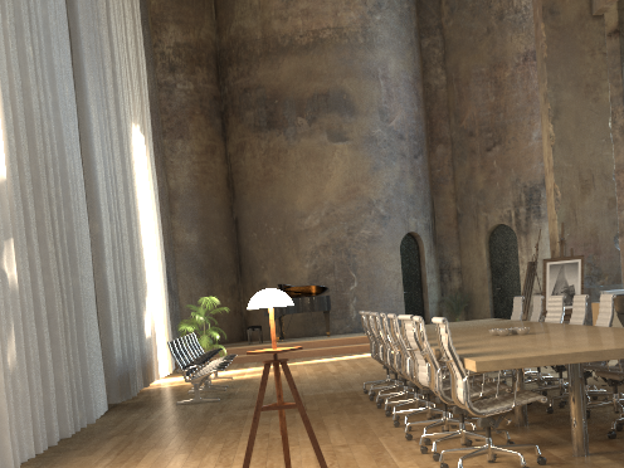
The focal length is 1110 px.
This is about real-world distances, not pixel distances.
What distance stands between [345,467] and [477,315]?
66.1 ft

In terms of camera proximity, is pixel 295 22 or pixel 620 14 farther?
pixel 295 22

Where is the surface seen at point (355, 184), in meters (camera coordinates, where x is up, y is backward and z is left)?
(1.13, -26.25, -1.01)

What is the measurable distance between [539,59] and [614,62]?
166 centimetres

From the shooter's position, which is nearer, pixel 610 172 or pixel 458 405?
pixel 458 405

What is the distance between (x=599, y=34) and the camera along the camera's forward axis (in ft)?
65.6

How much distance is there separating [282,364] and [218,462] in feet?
9.79

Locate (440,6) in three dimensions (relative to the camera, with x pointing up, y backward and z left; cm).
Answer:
(556, -2849, -320)

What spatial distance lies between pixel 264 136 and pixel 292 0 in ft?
10.3

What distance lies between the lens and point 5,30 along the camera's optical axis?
10166mm

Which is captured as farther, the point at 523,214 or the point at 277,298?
the point at 523,214

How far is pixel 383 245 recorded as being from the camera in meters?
26.3

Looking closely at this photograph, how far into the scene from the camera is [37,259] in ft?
33.1

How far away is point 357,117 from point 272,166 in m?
2.30

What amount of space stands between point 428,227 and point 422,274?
3.92ft

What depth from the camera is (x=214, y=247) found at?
88.4ft

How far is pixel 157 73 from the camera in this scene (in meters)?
26.5

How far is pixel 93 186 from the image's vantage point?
14.6m

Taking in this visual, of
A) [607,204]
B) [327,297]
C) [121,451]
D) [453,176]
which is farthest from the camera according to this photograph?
[453,176]

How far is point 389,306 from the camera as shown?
86.1 feet

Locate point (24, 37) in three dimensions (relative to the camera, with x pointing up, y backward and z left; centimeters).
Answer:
(183, -1077, 271)

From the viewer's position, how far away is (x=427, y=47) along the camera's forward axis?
28443mm

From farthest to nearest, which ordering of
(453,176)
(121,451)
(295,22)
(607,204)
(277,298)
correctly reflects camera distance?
(453,176), (295,22), (607,204), (121,451), (277,298)
